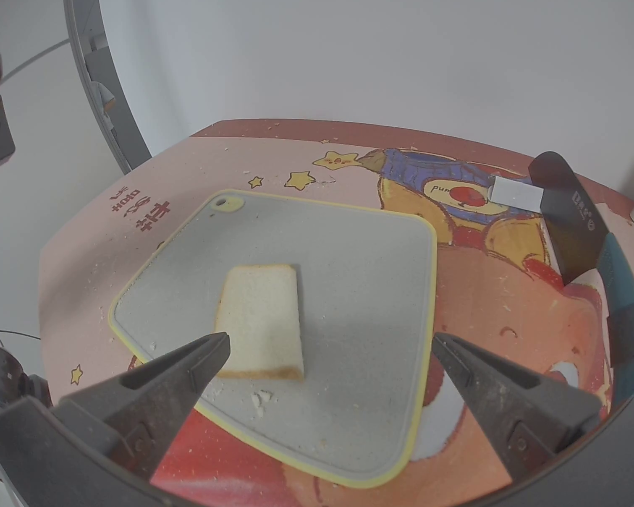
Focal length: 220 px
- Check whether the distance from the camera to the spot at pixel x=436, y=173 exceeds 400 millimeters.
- No.
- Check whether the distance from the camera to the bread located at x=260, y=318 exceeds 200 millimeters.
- No.
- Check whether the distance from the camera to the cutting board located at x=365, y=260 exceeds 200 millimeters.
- No.
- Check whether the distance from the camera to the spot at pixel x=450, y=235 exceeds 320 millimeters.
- No.
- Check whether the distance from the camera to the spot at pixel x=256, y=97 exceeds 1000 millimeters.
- No.
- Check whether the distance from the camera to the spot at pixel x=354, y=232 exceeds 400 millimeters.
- No.
